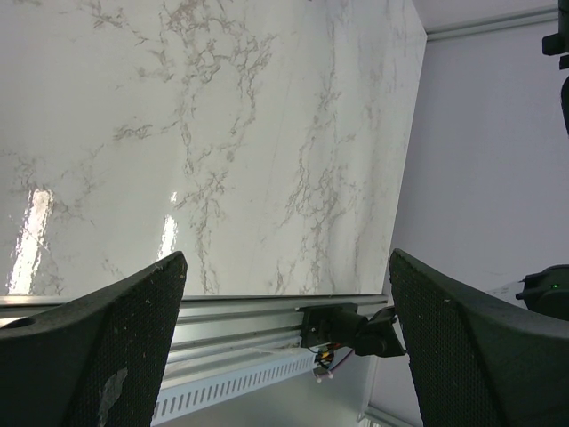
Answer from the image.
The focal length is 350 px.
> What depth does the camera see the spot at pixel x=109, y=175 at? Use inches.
12.1in or so.
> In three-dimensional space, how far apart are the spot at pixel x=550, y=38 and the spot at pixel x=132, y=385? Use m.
That's roughly 0.505m.
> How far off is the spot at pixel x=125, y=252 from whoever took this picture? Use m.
Looks like 0.327m.
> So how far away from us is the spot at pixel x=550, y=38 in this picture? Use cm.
That's 38.5cm.
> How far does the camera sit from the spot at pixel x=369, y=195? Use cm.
Approximately 74.9cm.
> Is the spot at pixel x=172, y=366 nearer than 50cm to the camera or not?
yes
